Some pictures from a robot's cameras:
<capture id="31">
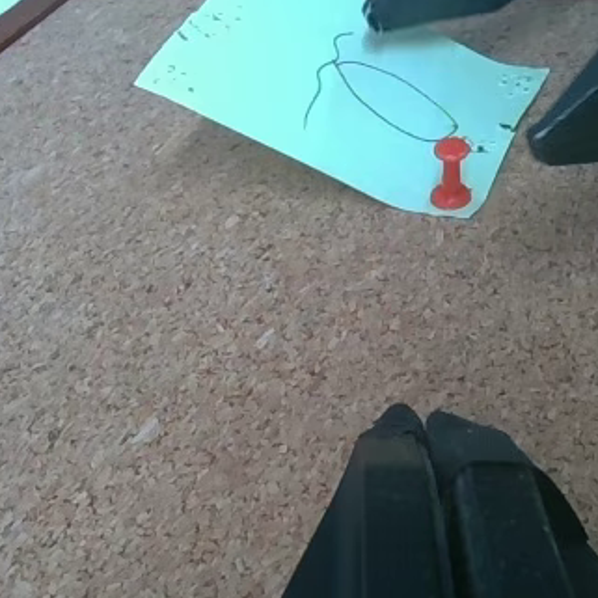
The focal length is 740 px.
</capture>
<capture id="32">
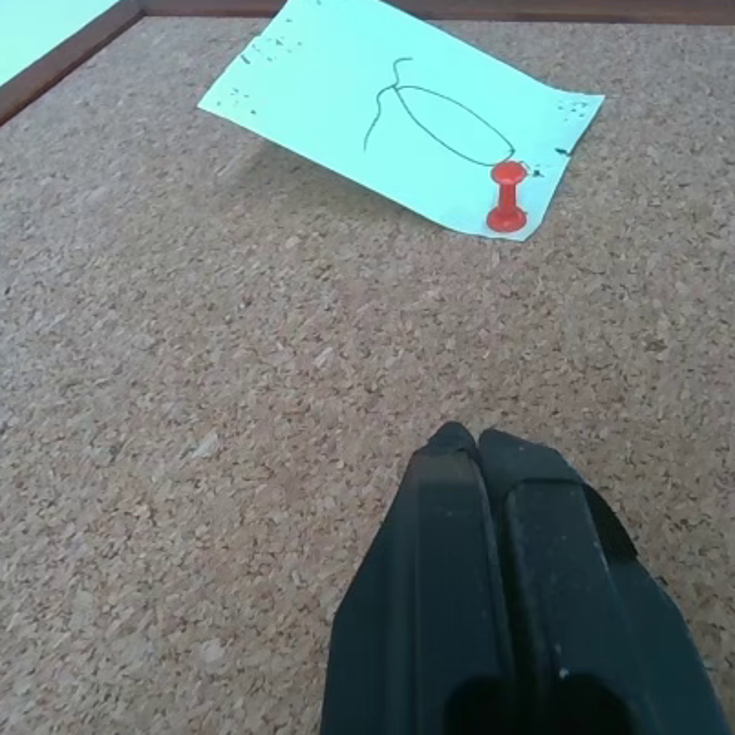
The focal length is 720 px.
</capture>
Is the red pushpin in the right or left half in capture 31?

Right

